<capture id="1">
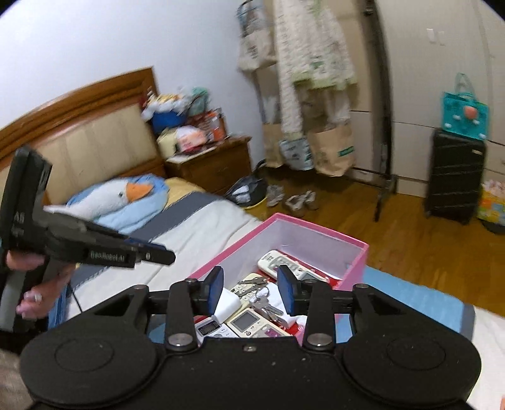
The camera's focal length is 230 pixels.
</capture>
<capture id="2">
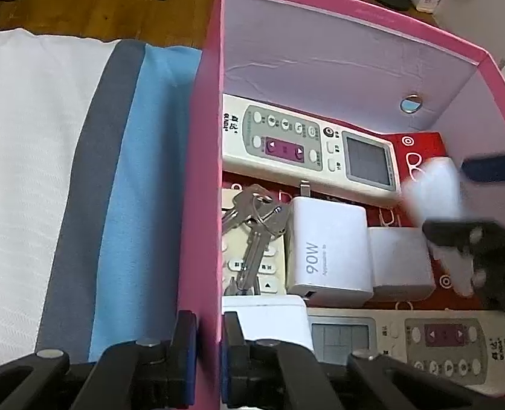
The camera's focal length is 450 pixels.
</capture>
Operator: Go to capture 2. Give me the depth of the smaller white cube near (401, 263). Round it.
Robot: about 26 centimeters
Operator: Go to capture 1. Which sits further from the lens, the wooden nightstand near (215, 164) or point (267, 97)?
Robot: point (267, 97)
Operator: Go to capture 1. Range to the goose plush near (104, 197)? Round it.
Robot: about 74 centimeters
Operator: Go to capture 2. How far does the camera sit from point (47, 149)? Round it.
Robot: about 27 centimeters
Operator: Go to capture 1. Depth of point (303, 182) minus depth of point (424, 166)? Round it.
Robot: about 58 centimeters
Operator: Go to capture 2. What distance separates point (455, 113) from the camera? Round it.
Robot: about 33 centimeters
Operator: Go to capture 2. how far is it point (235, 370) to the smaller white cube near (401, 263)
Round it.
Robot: about 18 centimeters
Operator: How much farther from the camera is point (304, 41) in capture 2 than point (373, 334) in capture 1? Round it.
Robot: 24 centimeters
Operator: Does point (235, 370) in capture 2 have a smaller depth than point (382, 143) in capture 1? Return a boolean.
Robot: true
